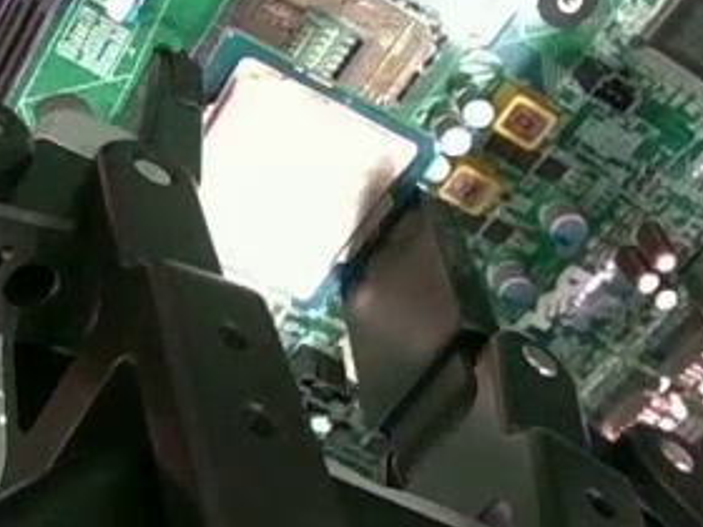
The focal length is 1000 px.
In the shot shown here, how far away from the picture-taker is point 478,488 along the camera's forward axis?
4.34 inches

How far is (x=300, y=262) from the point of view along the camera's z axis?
0.533 feet

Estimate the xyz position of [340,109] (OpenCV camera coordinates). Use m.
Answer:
(-0.002, -0.023, 0.149)

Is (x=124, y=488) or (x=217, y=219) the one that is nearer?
(x=124, y=488)

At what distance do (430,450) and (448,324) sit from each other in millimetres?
17

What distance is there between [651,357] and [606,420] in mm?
20

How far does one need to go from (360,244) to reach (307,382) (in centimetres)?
9.2

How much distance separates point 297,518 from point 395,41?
14.3cm

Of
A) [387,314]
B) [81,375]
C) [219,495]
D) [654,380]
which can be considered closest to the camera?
[219,495]

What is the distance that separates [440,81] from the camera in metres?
0.210

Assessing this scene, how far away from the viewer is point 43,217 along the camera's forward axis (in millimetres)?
107

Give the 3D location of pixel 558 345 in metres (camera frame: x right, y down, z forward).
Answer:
(0.050, 0.020, 0.253)

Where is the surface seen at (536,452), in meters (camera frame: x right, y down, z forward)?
(0.018, 0.019, 0.105)

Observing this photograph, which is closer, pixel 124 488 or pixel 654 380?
pixel 124 488

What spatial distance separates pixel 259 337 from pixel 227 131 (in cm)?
6.3

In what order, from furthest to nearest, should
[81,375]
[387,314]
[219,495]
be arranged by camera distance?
[387,314] → [81,375] → [219,495]

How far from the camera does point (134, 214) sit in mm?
103

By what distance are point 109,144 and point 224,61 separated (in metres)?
0.034

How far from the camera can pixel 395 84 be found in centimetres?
20.7

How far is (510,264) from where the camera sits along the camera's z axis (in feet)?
0.778

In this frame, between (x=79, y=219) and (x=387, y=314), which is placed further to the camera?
(x=387, y=314)

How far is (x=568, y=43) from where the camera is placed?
8.26 inches

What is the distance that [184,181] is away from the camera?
116mm
